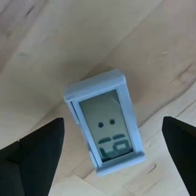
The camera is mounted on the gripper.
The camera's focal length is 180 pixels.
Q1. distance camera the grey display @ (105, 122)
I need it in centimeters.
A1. ~10.4 centimeters

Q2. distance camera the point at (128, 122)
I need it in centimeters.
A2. ~10.6 centimeters

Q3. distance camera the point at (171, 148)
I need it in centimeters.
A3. ~9.8 centimeters

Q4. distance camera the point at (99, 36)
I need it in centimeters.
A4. ~10.0 centimeters

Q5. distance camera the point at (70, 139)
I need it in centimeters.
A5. ~12.1 centimeters

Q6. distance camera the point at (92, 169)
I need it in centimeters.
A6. ~13.4 centimeters

